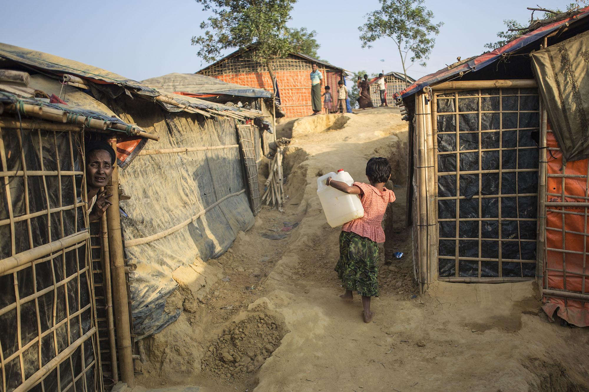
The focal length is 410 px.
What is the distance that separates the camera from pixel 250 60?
17.7 m

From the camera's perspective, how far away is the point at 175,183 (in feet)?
15.8

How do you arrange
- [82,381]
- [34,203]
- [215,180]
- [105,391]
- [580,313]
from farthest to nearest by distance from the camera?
1. [215,180]
2. [580,313]
3. [105,391]
4. [82,381]
5. [34,203]

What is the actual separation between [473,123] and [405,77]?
15.1 m

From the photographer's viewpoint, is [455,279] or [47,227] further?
[455,279]

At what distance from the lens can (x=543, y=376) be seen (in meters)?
3.28

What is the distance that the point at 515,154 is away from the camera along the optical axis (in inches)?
166

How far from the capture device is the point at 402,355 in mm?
3670

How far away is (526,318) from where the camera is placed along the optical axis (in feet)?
13.0

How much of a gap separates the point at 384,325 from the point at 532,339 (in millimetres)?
1311

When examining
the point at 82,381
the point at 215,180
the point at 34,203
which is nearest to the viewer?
the point at 34,203

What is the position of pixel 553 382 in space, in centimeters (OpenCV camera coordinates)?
(209, 151, 329)

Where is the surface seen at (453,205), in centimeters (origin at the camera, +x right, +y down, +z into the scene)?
(172, 11, 441)

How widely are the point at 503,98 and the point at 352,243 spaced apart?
2168mm

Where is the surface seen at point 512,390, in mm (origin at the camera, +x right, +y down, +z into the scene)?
(1605, 1431, 3000)

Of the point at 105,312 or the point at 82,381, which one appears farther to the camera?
the point at 105,312

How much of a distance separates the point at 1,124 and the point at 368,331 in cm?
339

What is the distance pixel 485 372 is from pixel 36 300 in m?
3.23

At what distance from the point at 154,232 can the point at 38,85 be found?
1.63 metres

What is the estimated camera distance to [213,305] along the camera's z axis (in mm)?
4500

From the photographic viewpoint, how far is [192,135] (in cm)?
568

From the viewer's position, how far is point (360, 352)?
3.71m

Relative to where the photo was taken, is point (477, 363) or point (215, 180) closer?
point (477, 363)
